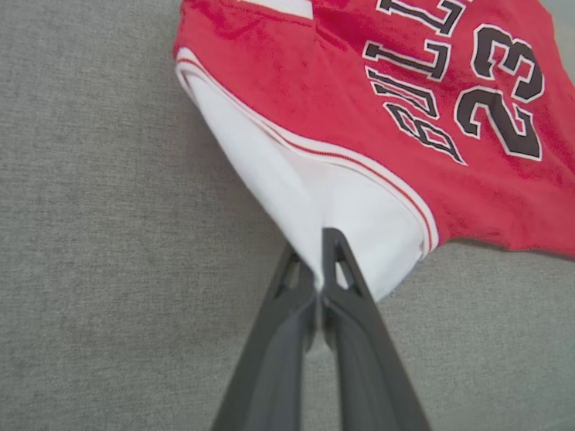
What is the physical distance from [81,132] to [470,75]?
9.61 inches

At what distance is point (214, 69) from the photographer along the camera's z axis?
0.17 meters

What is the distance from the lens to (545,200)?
0.26 metres

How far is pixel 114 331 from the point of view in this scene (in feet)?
0.52

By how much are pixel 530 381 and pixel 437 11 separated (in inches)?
9.93

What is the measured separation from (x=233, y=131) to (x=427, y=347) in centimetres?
16.0

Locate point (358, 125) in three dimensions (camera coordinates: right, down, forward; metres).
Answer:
(0.040, -0.051, 0.209)

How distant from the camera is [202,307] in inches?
6.78

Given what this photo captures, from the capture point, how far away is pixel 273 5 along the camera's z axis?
187 mm

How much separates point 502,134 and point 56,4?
29.3cm

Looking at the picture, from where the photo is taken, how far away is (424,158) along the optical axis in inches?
9.11

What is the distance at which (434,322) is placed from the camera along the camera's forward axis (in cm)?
21.2

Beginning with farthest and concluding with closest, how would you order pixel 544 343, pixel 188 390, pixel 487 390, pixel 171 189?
pixel 544 343 > pixel 487 390 > pixel 171 189 > pixel 188 390

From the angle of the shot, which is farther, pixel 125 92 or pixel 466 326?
pixel 466 326

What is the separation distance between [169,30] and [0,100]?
0.296 feet

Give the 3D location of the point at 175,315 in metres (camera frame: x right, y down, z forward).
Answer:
(-0.048, 0.043, 0.168)

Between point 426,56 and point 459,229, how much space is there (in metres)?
0.12

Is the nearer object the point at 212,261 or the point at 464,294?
the point at 212,261

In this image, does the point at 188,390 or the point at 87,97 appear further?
the point at 87,97

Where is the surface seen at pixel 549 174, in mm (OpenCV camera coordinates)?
(204, -32, 274)

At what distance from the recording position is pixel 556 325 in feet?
0.81

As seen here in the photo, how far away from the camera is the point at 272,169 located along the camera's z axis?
125mm

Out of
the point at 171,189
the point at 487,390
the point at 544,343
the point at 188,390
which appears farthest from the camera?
the point at 544,343
